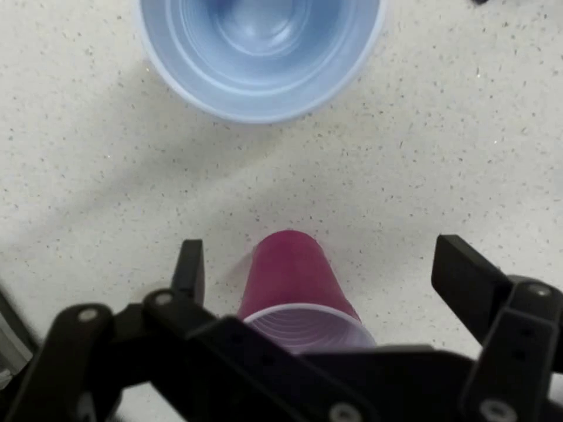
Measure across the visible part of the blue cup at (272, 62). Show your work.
True span: about 8.3 cm
Endpoints: (151, 62), (365, 62)
Span in pixels = 365 - 151 = 214 px
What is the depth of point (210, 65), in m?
0.19
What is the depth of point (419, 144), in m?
0.30
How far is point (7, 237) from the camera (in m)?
0.35
